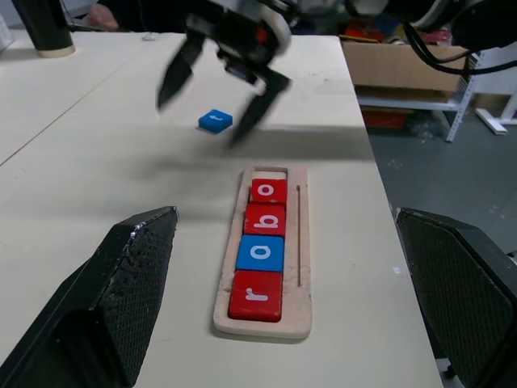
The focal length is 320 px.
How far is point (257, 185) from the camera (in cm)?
28.1
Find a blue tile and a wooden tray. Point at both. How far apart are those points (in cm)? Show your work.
Blue tile: at (215, 121), depth: about 37.3 cm
Wooden tray: at (304, 243), depth: about 23.9 cm
Difference across the image: about 14.9 cm
Depth difference = 37.3 - 23.9 = 13.4 cm
Straight-line distance = sqrt(difference across the image^2 + depth difference^2) = sqrt(14.9^2 + 13.4^2) = 20.0 cm
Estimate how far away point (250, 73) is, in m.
0.283
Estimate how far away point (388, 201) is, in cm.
28.2
